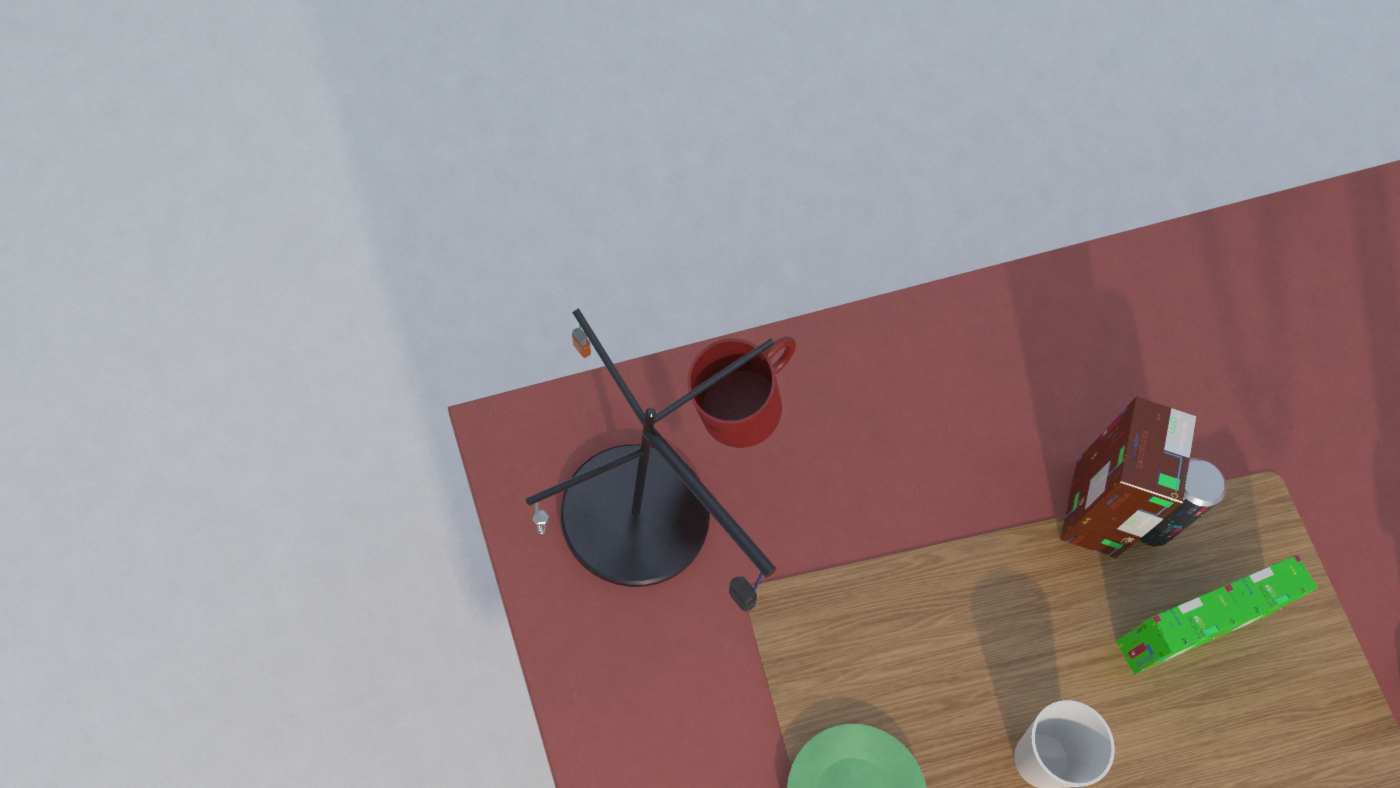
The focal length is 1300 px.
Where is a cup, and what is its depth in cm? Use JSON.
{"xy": [1065, 747], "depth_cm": 132.4}
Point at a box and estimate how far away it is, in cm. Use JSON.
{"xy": [1129, 478], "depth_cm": 127.9}
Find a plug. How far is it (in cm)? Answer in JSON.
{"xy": [581, 342], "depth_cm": 119.1}
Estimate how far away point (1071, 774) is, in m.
1.300
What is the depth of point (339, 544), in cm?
227.6
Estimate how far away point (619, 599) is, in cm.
135.6
